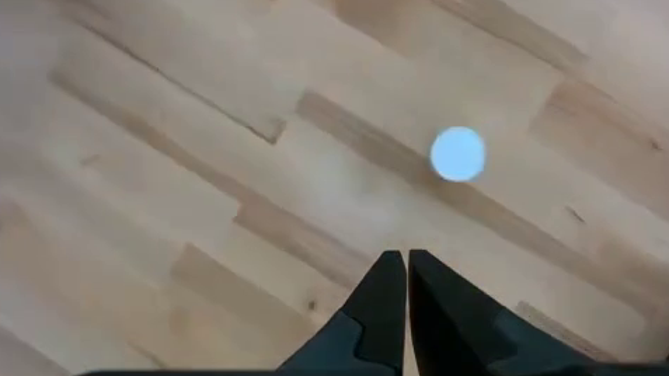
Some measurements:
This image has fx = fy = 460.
Along the viewing direction, how far away is point (205, 222)? Roughly is fine. Write numbers in words.
Twelve inches.

need distance point (163, 237) to point (75, 56)
Roughly is fine. Write numbers in words.
Five inches.

which one is more distant point (480, 51) or point (163, 237)
Point (163, 237).

What's the z-distance of point (75, 56) from the camera? Roughly is fine. Write numbers in words.
Twelve inches.

What depth does the camera see point (275, 16) at? Roughly is fine. Write numbers in words.
Eleven inches.

What's the depth to point (321, 24)? Roughly is fine. Write numbers in words.
Eleven inches.

Need depth of point (582, 37) from the camera. Roughly is fine. Write numbers in words.
Ten inches.

